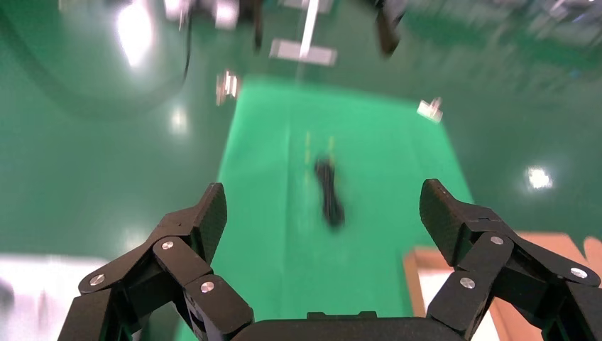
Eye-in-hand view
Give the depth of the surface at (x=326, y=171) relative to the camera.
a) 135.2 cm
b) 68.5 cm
b
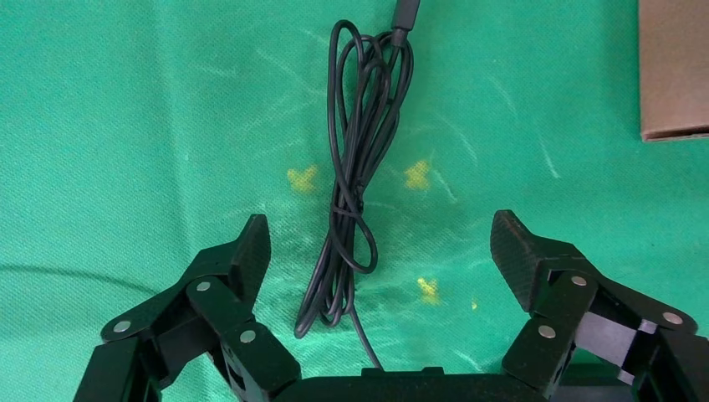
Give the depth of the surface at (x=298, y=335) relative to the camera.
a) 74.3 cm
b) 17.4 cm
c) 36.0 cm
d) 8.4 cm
b
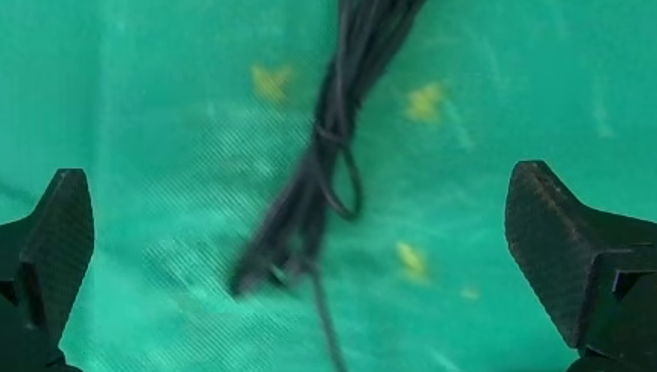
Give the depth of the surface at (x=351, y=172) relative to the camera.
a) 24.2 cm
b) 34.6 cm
a
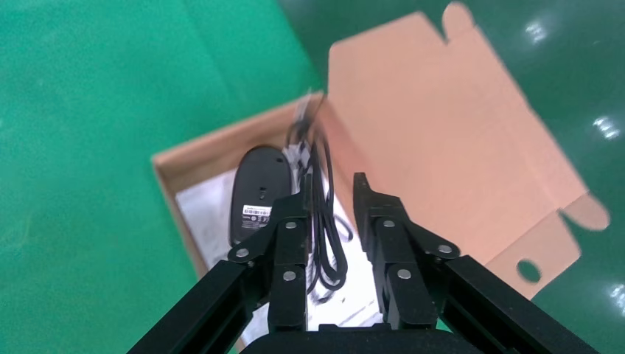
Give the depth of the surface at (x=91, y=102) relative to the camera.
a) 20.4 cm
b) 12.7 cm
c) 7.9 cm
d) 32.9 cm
d
